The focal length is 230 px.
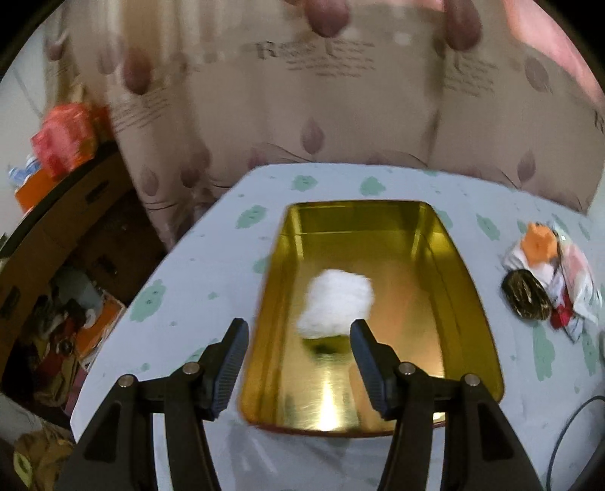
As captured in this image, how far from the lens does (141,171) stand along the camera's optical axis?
43.8 centimetres

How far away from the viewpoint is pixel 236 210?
1.236 ft

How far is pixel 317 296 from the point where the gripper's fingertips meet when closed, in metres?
0.050

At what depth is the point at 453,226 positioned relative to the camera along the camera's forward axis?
0.919 ft

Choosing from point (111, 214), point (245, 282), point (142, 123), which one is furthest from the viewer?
point (111, 214)

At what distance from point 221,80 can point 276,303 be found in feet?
1.528

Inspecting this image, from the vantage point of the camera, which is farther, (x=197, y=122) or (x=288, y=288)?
(x=197, y=122)

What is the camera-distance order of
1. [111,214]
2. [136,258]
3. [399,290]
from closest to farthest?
1. [399,290]
2. [111,214]
3. [136,258]

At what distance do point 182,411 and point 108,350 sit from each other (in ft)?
0.828

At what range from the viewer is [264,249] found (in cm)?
29.2

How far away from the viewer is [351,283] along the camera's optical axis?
0.173 m

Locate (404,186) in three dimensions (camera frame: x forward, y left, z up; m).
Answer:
(0.369, -0.188, 0.131)

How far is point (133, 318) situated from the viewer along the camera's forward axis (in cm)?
22.9

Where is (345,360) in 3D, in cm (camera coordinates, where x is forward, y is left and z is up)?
(17.9, -3.9, -8.4)

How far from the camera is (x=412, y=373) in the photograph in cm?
6.9

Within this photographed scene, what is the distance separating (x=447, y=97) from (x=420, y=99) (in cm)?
5.4

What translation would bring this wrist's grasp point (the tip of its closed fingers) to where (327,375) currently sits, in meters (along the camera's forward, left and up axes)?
(0.041, -0.024, -0.060)

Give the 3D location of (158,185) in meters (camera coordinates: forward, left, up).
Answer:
(0.493, 0.358, 0.190)

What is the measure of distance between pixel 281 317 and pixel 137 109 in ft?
1.771

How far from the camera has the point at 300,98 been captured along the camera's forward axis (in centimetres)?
38.2

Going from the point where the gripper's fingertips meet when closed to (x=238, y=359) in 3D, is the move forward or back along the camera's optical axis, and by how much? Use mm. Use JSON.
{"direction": "back", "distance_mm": 35}

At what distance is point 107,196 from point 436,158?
0.865 metres

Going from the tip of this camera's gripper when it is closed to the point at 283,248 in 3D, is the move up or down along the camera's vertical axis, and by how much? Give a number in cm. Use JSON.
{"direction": "up", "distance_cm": 4.6}

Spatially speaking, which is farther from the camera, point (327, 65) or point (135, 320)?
point (327, 65)

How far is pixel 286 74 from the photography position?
13.76 inches

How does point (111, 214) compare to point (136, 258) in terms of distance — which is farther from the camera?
point (136, 258)

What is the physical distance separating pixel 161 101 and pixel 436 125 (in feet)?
2.038
